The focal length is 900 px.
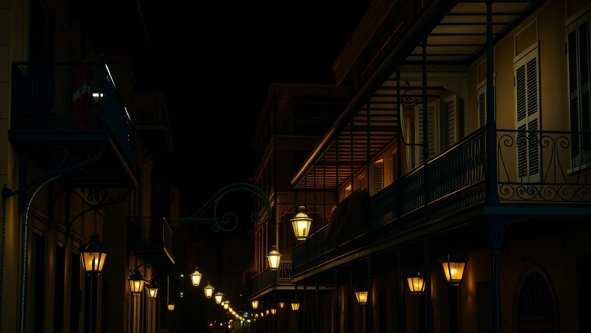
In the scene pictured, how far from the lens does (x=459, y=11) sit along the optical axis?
1359 centimetres

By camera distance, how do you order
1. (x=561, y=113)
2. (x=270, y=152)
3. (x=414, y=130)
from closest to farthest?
(x=561, y=113) → (x=414, y=130) → (x=270, y=152)

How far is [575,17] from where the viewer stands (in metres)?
12.5

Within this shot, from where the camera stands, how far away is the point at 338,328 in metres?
21.9

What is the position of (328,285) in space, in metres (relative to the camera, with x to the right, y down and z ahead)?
(1.10, 4.00, 30.38)

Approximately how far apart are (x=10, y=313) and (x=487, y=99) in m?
6.44

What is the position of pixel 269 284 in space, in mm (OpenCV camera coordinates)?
(-1123, 5024, 38531)

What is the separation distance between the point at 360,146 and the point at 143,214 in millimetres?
10930

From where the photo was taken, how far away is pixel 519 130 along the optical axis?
10859mm

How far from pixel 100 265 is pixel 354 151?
504 inches

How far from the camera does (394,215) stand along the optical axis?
1622 cm

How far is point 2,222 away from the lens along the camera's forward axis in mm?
10867

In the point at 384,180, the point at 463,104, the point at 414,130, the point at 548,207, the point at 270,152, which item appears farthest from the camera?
the point at 270,152

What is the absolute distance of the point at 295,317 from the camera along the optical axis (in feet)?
153

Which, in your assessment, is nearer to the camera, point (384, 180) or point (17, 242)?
point (17, 242)

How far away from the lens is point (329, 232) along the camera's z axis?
21.9 m

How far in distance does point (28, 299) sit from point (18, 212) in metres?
2.09

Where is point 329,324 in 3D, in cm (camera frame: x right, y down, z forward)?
(137, 630, 3606)

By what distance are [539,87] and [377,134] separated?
1020 centimetres

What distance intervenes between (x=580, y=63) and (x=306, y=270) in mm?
15533

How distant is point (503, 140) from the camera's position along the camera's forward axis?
15141 millimetres

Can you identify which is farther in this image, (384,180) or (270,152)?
(270,152)

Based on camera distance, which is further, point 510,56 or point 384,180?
point 384,180
